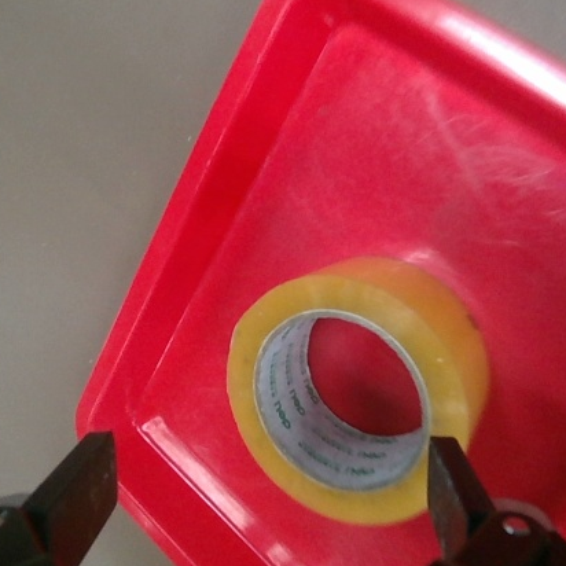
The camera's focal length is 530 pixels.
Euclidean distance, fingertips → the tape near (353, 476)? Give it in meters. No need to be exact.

Around 0.09m

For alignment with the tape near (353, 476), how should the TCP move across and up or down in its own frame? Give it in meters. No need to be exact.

Right 0.03m, down 0.05m

